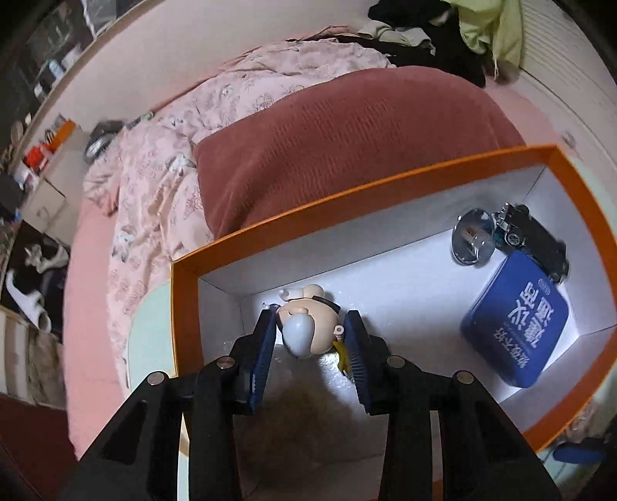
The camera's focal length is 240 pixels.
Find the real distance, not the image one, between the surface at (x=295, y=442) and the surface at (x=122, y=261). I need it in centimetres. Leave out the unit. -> 44.4
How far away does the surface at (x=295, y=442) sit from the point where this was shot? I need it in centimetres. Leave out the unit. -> 11.6
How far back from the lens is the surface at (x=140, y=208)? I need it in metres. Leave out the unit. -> 0.385
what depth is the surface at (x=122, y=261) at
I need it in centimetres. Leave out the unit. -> 36.4
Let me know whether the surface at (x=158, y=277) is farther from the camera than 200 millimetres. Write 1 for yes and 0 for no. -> 1
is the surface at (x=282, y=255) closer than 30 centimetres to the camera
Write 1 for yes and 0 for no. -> 1
